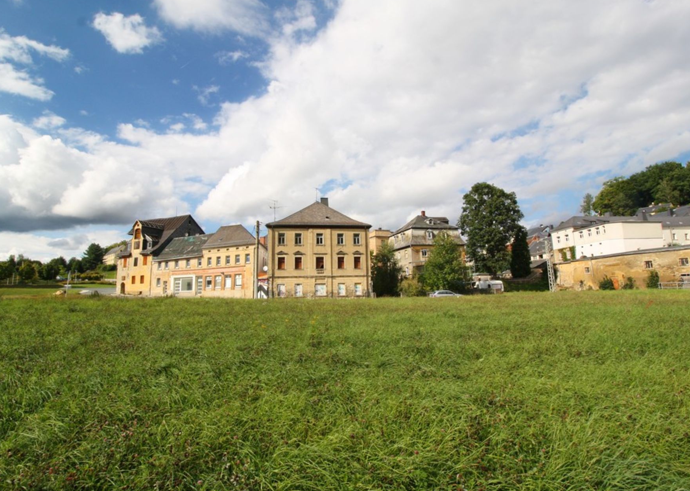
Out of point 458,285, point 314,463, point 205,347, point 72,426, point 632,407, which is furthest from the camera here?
point 458,285

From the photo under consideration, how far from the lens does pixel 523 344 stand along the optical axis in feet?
29.4

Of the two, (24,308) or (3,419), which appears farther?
(24,308)

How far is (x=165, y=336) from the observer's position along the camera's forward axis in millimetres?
9887

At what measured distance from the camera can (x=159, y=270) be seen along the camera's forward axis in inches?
2140

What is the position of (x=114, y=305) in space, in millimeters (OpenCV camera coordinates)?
(-13166, 3446, 20456)

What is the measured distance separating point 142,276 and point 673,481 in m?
62.8

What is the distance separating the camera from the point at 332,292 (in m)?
41.5

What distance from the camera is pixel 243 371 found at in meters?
6.47

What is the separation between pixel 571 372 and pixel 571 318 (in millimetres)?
8355

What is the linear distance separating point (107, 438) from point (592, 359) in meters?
8.64

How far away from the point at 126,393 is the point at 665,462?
655cm

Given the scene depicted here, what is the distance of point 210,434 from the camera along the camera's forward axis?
404cm

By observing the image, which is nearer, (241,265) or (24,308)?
(24,308)

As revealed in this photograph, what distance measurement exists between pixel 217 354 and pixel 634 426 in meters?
6.86

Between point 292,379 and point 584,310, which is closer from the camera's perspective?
point 292,379

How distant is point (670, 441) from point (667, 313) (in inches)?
548

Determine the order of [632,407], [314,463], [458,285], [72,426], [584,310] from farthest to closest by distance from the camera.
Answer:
[458,285]
[584,310]
[632,407]
[72,426]
[314,463]

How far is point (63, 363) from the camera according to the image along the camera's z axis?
677 centimetres

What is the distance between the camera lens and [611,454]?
3961 mm

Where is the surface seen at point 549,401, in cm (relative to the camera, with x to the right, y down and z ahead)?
(284, 217, 524)

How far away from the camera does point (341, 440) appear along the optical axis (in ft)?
13.1

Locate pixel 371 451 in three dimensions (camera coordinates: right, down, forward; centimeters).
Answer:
(27, 213, 383)
